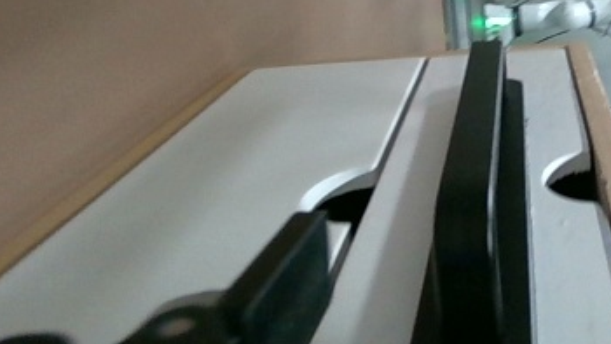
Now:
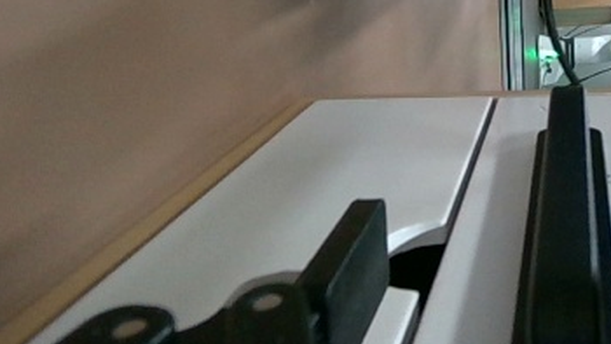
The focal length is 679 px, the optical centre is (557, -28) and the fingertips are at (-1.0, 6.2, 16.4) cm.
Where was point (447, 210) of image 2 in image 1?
[377, 157]
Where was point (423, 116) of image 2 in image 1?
[358, 77]
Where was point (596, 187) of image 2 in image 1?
[504, 124]
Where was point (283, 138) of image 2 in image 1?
[219, 106]
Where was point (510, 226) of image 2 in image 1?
[432, 168]
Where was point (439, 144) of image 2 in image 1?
[372, 101]
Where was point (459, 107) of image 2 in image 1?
[393, 68]
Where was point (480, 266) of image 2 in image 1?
[404, 204]
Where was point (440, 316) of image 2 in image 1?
[367, 248]
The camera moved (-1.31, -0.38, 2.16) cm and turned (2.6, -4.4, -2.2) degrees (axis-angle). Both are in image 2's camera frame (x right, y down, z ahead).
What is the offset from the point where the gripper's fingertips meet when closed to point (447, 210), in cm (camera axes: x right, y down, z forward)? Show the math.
In image 1: (377, 157)
Lens distortion: small
Without the rotation = (377, 157) rotated by (-2.6, 4.4, 2.2) degrees = (422, 181)
Disparity in y = 181 − 210 = -29 px
Pixels from centre = 181 − (-28) = 209 px
Depth = (focal length × move down − pixels from centre × move ahead) / disparity = (679 × (-0.38) − 209 × 2.16) / (-29) = (-258.02 − 451.44) / (-29) = -709.46 / (-29) = 24.5 cm
Right of the camera = (x − centre x) × depth / focal length = (447 − 557) × 24.5 / 679 = -4.0 cm
Down from the camera = (y − centre y) × depth / focal length = (210 − (-28)) × 24.5 / 679 = 8.6 cm
From the fingertips = (right, down, depth) − fingertips = (-4.0, 8.6, 24.5) − (-1.0, 6.2, 16.4) = (-3.0, 2.4, 8.1) cm
Is that point where the fingertips would close? no
